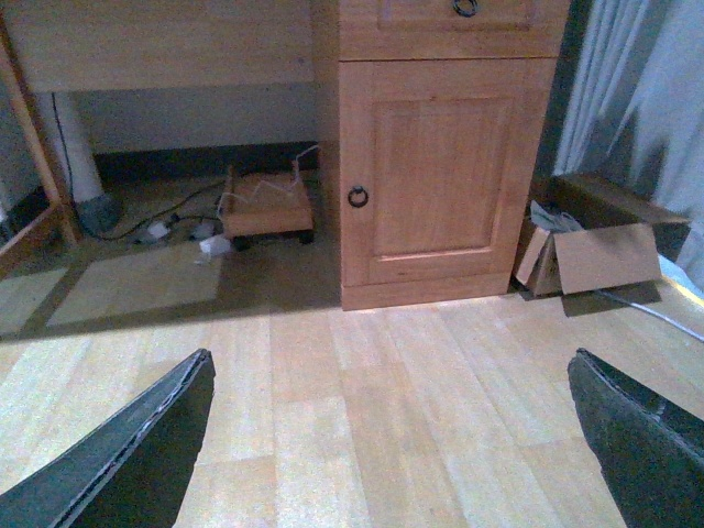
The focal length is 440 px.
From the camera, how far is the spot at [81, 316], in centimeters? approx. 101.8 cm
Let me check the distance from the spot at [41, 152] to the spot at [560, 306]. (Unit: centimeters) approx. 137.9 cm
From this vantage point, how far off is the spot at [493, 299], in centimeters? approx. 103.7 cm
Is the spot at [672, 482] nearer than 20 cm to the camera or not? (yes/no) yes
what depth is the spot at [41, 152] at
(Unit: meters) approx. 1.158 m
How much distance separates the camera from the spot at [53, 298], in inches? approx. 42.4 in
